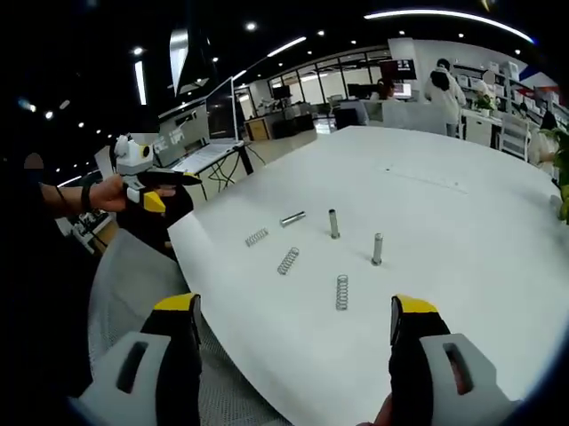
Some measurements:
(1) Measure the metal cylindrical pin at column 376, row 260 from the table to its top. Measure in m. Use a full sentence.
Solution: In this pose, the height of the metal cylindrical pin at column 376, row 260 is 0.056 meters.
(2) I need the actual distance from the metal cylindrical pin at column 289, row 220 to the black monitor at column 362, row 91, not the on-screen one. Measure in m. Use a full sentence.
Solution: The direct distance between the metal cylindrical pin at column 289, row 220 and the black monitor at column 362, row 91 works out to 5.538 meters.
